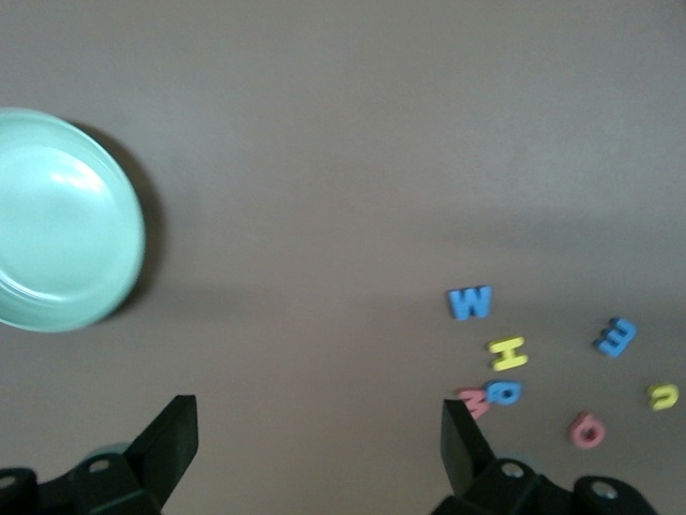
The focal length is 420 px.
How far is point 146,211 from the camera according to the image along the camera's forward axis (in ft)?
1.296

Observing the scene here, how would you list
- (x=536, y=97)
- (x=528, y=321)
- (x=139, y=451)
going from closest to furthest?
(x=139, y=451) → (x=536, y=97) → (x=528, y=321)

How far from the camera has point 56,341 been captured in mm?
419

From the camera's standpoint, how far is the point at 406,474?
1.483 feet

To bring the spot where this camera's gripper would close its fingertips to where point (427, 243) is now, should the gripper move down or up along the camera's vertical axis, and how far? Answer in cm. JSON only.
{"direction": "up", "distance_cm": 8.1}

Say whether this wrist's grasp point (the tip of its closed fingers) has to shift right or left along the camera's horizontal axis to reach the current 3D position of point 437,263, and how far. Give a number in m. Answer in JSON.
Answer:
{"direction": "right", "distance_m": 0.100}

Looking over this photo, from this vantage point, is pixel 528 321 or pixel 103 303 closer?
pixel 103 303

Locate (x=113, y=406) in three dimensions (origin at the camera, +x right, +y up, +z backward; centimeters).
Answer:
(-24.5, -15.1, -43.2)

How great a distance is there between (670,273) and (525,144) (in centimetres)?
20.0

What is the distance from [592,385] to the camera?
0.436m

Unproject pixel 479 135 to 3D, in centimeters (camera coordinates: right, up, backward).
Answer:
(12.4, 11.8, -38.6)

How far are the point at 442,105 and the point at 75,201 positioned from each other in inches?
13.94

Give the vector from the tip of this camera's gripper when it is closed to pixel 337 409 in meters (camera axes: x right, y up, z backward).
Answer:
(0.001, -0.093, -0.272)

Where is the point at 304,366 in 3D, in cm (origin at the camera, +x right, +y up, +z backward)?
(-4.3, -10.7, -42.7)

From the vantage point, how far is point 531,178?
394mm

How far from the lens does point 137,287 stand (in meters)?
0.409

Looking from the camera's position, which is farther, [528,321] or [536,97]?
[528,321]

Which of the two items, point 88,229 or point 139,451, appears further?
point 88,229

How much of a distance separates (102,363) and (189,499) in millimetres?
178

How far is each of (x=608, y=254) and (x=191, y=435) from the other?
41.6cm

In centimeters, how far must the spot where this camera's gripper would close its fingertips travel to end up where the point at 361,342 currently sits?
26.1

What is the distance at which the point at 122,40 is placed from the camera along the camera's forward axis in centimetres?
36.8

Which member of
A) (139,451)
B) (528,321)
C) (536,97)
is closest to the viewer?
(139,451)

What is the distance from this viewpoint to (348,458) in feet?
1.468

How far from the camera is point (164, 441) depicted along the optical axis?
12.3cm

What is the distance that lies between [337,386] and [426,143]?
0.848 ft

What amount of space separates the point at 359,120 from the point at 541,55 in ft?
0.574
